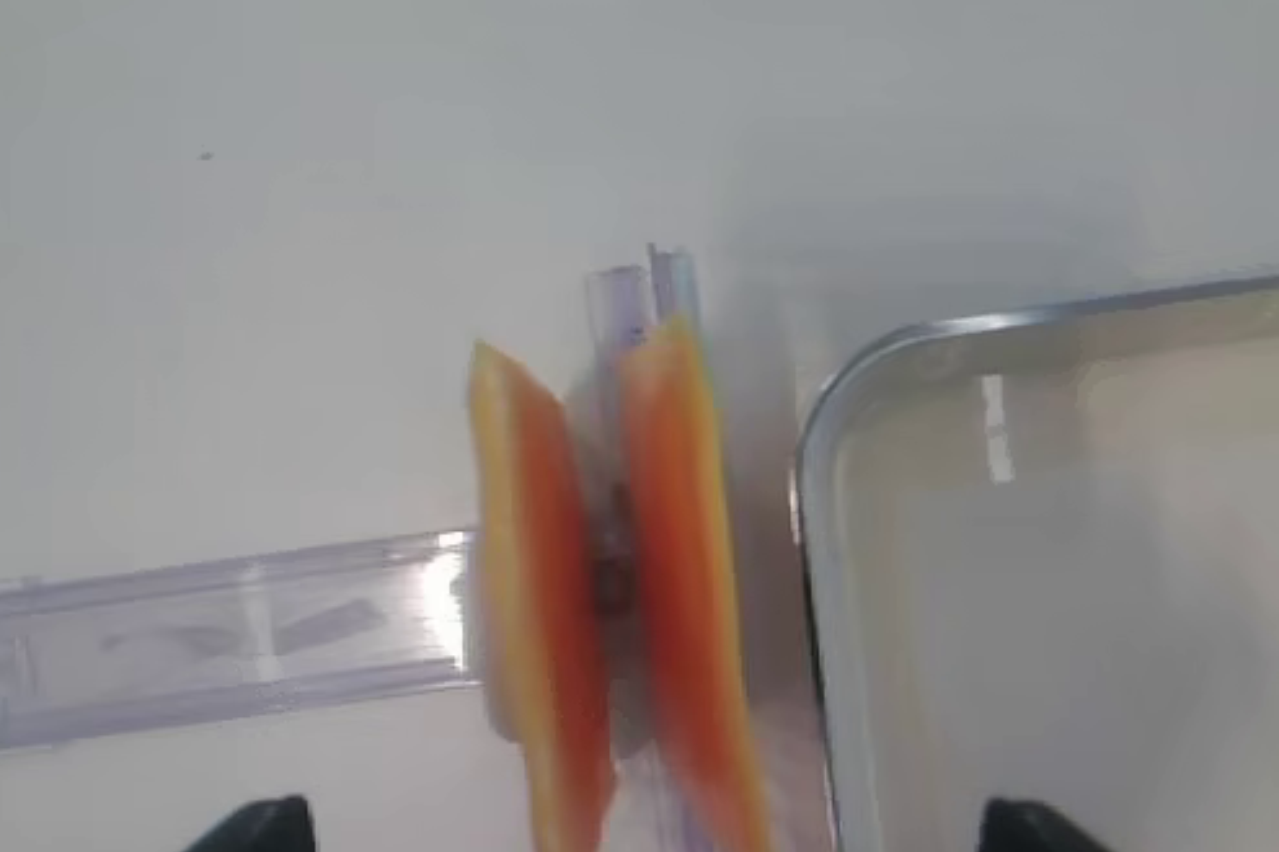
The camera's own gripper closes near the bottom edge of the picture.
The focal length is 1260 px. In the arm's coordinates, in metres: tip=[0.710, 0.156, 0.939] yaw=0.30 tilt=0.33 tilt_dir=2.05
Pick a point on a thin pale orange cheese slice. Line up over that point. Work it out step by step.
Thin pale orange cheese slice: pixel (536, 530)
Going straight down, the gripper lands at: (672, 677)
Error right in the picture: about -0.018 m
Error up in the picture: about 0.029 m
Picture right, in the arm's axes = (cos(yaw), sin(yaw)) = (cos(0.30), sin(0.30)) = (0.955, 0.296)
Picture up, in the arm's axes = (-sin(yaw), cos(yaw)) = (-0.296, 0.955)
Move = error right * picture right + error up * picture up = -0.018 * (0.955, 0.296) + 0.029 * (-0.296, 0.955) = (-0.026, 0.022) m
New position = tip + move = (0.710, 0.156) + (-0.026, 0.022) = (0.684, 0.178) m
Length of the move = sqrt((-0.026)^2 + 0.022^2) = 0.034 m
Lined up already (within 0.02 m)? 0.034 >= 0.02, so no
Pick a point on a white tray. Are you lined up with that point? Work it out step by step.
White tray: pixel (1133, 556)
Going straight down, the gripper lands at: (672, 677)
Error right in the picture: about 0.095 m
Error up in the picture: about 0.021 m
Picture right, in the arm's axes = (cos(yaw), sin(yaw)) = (cos(0.30), sin(0.30)) = (0.955, 0.296)
Picture up, in the arm's axes = (-sin(yaw), cos(yaw)) = (-0.296, 0.955)
Move = error right * picture right + error up * picture up = 0.095 * (0.955, 0.296) + 0.021 * (-0.296, 0.955) = (0.085, 0.048) m
New position = tip + move = (0.710, 0.156) + (0.085, 0.048) = (0.795, 0.204) m
Length of the move = sqrt(0.085^2 + 0.048^2) = 0.098 m
Lined up (within 0.02 m)? 0.098 >= 0.02, so no
